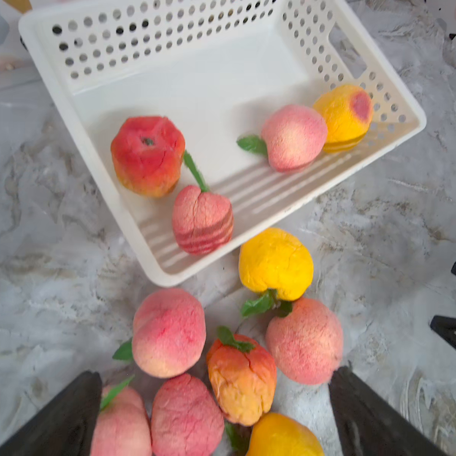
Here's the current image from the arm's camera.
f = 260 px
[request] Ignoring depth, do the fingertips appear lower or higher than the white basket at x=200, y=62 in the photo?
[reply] lower
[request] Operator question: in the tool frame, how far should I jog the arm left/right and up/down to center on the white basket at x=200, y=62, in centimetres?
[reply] left 1.9; up 12.8
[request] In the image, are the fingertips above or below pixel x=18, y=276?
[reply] below
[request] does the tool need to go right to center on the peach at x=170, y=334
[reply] no
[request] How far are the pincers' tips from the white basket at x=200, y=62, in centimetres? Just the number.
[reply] 36.0
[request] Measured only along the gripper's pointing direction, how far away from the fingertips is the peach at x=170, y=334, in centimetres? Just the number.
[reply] 8.0
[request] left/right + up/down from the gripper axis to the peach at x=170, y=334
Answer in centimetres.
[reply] left 3.4; down 6.2
